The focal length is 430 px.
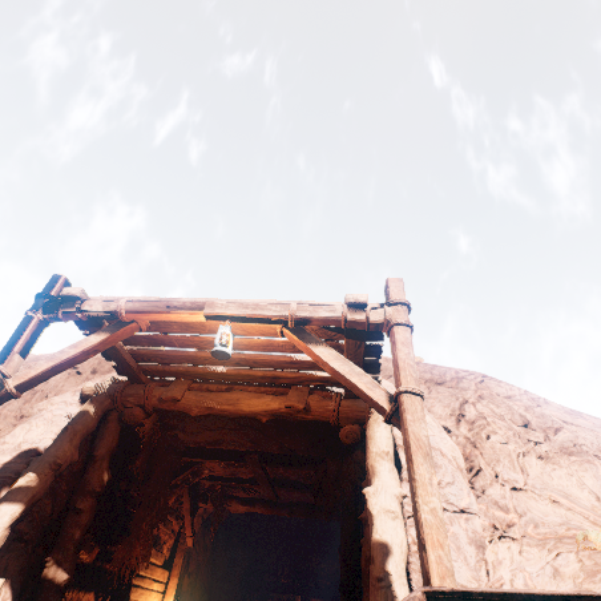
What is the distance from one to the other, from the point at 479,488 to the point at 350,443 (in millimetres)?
1948

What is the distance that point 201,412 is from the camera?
701cm

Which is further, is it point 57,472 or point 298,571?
point 298,571

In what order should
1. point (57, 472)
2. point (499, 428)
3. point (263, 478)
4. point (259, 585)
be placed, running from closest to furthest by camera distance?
point (57, 472) → point (499, 428) → point (263, 478) → point (259, 585)

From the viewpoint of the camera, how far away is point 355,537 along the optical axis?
24.4 ft

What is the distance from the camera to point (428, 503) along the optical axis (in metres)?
3.64

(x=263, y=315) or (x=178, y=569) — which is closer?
(x=263, y=315)

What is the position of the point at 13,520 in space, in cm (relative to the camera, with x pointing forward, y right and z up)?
(500, -363, -280)

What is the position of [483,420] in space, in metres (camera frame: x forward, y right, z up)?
(7.29, 3.17, -2.13)

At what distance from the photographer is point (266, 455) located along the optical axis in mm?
8936

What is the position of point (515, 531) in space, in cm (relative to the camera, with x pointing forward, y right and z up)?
(495, 261, -282)

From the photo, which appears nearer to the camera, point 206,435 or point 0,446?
point 0,446

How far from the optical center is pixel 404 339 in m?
4.79

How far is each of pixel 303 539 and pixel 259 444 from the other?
9444mm

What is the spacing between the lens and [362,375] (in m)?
4.78

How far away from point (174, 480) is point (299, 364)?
4987 mm

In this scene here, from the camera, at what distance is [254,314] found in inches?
206

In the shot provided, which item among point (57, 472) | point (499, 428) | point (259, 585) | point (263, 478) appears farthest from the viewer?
point (259, 585)

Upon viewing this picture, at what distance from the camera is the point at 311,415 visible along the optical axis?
22.3 ft

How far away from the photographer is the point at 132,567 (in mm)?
7226

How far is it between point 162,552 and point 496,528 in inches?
313

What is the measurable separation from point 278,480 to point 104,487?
5.51m

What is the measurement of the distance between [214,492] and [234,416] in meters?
5.21
